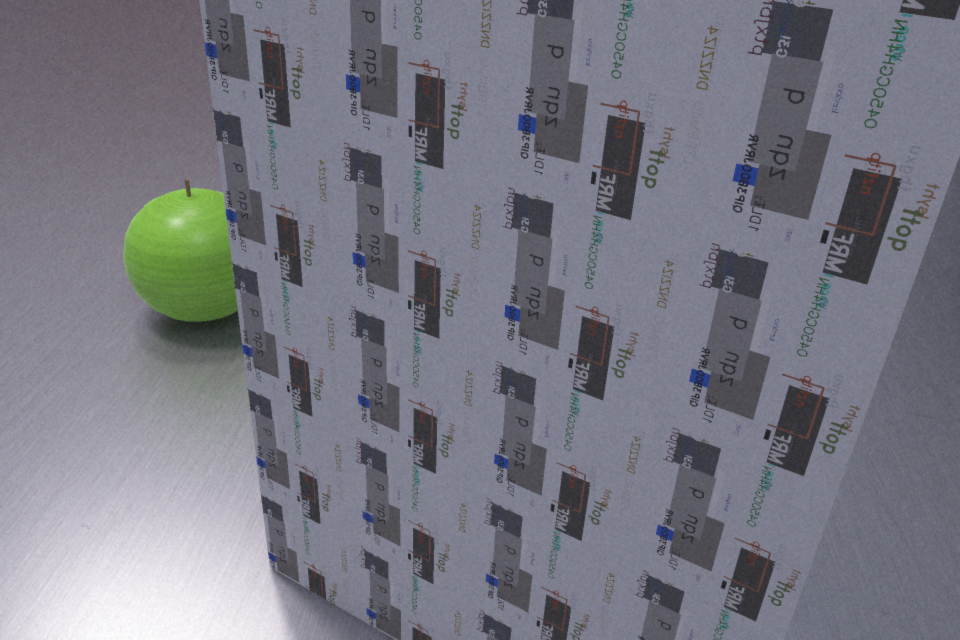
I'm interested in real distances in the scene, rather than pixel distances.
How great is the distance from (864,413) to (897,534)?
24.1 cm

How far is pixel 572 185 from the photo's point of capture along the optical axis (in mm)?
191

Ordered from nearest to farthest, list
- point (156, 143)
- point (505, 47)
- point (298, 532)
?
point (505, 47) → point (298, 532) → point (156, 143)

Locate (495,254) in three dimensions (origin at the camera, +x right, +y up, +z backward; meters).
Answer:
(0.004, 0.017, -0.212)

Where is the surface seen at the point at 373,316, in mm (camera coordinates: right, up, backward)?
(-32, 1, -246)

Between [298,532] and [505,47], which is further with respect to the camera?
[298,532]

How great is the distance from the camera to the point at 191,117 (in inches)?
32.63

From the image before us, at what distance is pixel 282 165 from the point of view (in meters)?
0.239

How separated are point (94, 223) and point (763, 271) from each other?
0.562 m

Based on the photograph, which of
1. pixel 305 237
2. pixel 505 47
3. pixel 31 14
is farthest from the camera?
pixel 31 14

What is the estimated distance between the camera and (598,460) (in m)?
0.223

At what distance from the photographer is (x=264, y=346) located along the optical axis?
0.920ft

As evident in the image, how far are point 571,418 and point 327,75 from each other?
0.111m

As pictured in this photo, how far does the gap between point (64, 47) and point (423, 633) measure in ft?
3.261

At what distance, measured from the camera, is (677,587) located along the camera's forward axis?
228 millimetres

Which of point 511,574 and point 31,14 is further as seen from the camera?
point 31,14

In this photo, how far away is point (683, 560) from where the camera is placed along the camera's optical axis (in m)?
0.223

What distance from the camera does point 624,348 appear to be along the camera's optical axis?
203 millimetres

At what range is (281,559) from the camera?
337 millimetres

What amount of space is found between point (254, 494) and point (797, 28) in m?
0.311

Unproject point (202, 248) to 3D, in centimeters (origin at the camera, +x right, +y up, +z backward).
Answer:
(-15.4, 4.0, -46.0)

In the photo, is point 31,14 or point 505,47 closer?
point 505,47

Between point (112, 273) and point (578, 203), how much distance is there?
44.8 centimetres
